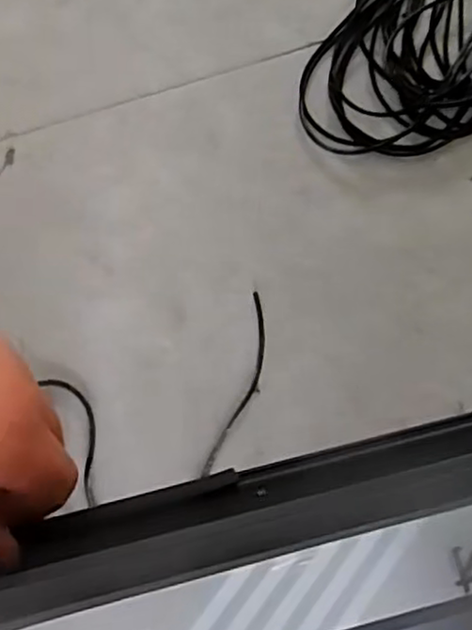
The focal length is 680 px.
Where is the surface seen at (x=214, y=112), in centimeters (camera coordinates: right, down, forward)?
(-3.9, -37.1, 121.6)

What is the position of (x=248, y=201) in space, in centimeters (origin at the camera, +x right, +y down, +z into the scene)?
(2.2, -19.7, 116.1)

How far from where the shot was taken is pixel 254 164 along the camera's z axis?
1.18 m

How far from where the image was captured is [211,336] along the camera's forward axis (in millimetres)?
1117

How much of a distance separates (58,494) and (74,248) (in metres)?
0.90

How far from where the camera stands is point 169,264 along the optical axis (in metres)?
1.13

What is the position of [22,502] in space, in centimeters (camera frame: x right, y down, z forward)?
(-8.8, 7.6, 28.7)

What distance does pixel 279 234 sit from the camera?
1131 millimetres

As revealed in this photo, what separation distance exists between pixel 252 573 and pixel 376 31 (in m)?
1.19

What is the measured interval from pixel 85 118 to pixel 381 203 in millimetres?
553

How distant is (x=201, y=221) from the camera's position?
3.786 feet

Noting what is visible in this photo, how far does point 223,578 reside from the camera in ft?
0.73

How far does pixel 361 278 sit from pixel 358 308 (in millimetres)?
49

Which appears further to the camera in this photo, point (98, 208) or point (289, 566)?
point (98, 208)

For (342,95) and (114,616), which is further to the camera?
(342,95)

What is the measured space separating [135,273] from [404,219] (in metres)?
0.46

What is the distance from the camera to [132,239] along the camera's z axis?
3.779ft

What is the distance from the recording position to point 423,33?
1.21m

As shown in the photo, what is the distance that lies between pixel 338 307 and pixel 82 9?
2.484 ft

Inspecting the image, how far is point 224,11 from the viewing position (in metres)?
1.27

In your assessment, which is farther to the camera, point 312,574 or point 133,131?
point 133,131
